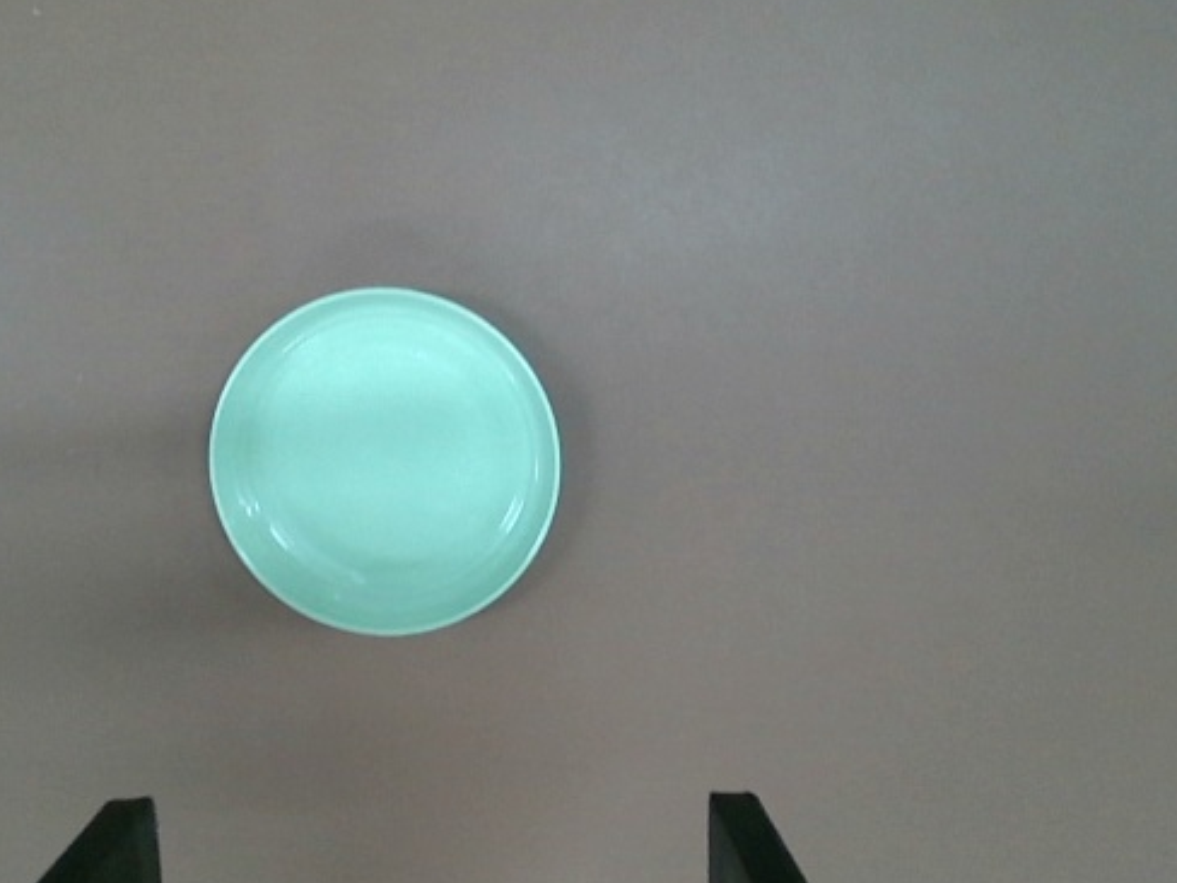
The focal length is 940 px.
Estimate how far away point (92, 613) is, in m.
0.573
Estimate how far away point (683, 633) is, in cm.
56.8
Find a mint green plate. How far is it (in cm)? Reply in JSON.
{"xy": [384, 437], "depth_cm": 54.6}
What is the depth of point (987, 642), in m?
0.565
